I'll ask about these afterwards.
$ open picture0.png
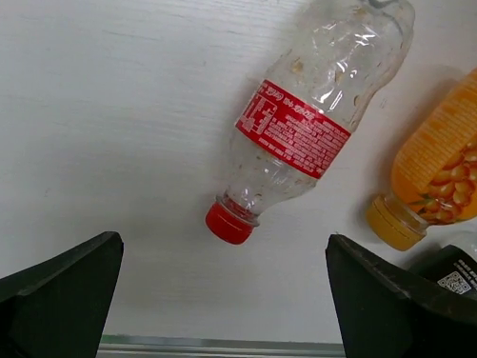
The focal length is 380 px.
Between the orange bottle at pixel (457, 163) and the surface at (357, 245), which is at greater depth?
the orange bottle at pixel (457, 163)
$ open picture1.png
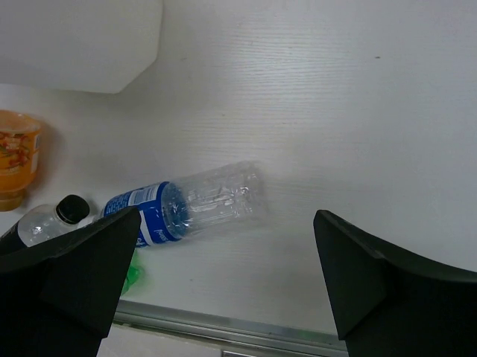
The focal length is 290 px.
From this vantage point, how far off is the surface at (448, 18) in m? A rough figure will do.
0.27 m
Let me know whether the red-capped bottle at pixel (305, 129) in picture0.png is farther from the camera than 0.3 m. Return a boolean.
false
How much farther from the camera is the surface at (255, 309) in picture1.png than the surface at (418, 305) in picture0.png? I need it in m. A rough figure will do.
0.26 m
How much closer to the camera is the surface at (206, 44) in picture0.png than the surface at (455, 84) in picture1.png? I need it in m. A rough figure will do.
0.05 m
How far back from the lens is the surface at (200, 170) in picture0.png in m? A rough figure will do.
0.25 m
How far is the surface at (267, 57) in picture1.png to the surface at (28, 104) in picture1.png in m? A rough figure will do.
0.31 m
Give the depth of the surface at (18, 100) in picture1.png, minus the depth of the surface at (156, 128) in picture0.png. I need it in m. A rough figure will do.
0.14 m
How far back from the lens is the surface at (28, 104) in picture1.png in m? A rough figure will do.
0.37 m
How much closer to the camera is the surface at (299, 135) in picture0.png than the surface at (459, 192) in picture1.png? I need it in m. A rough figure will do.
0.09 m
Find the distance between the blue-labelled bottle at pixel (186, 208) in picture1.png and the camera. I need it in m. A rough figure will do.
0.34 m
